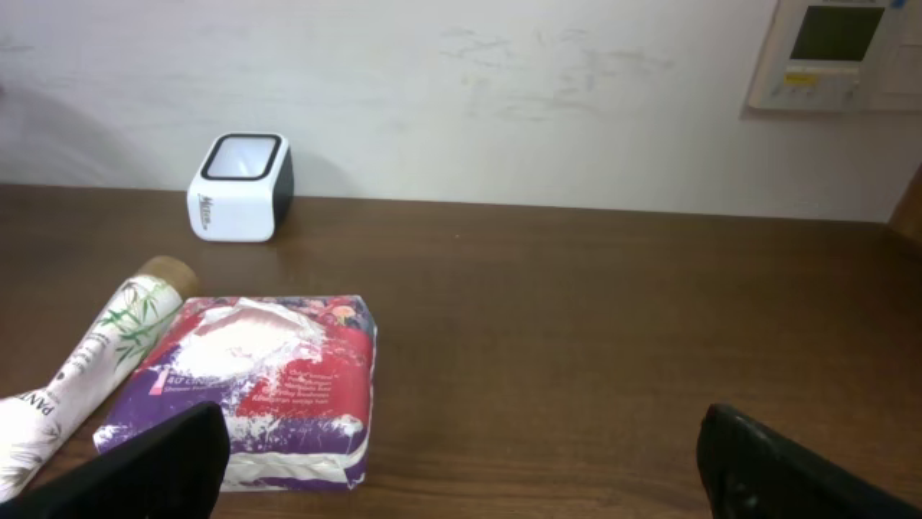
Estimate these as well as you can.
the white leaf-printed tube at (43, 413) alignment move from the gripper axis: Left: 23.1 cm; down: 11.5 cm.
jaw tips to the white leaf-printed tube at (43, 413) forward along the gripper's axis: 12.6 cm.
